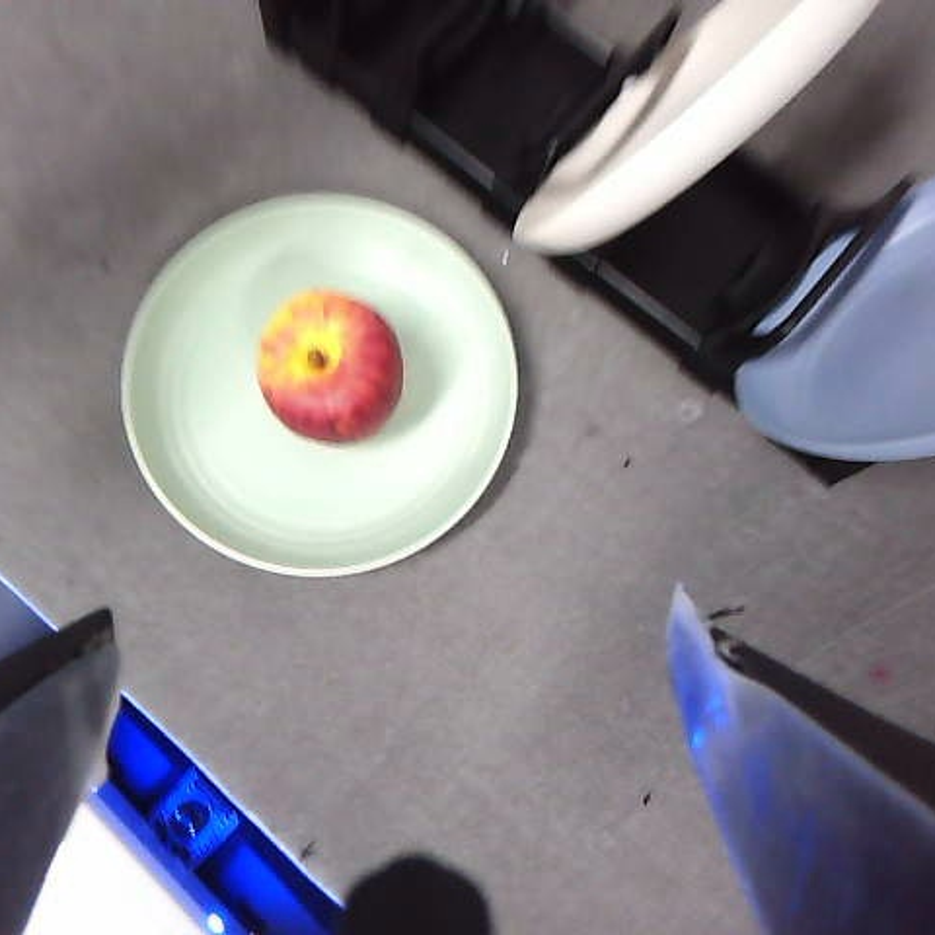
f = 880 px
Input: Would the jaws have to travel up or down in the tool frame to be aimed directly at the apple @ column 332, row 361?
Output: down
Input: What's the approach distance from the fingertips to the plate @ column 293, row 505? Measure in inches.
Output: 11.7in
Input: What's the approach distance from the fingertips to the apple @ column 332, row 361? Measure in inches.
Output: 10.8in
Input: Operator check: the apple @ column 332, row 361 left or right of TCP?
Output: left
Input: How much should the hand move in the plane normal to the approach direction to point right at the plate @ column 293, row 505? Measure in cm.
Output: left by 5.5cm, down by 11.0cm
